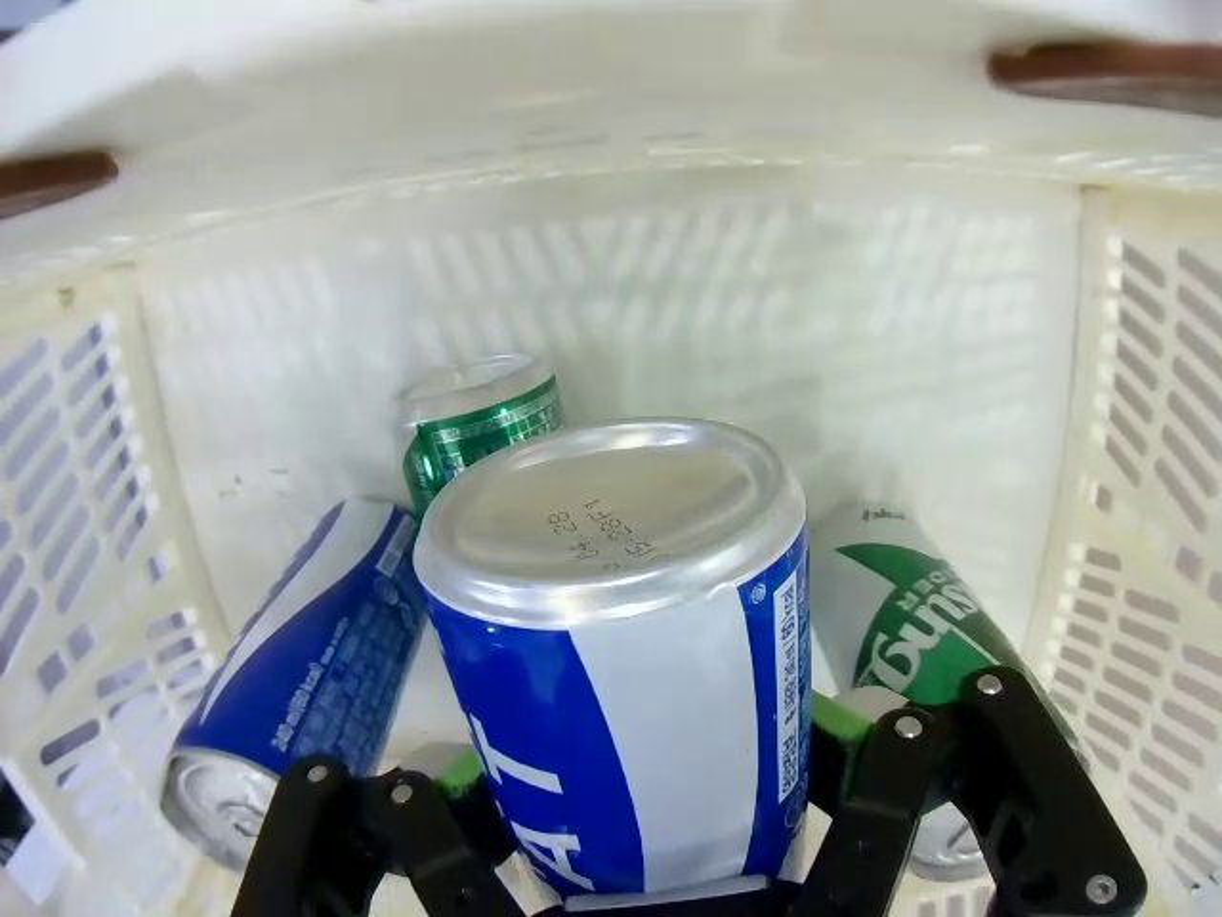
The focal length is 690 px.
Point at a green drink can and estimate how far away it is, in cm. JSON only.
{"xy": [464, 411], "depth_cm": 18.7}
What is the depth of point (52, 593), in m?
0.17
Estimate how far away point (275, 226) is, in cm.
21.0
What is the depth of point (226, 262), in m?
0.21
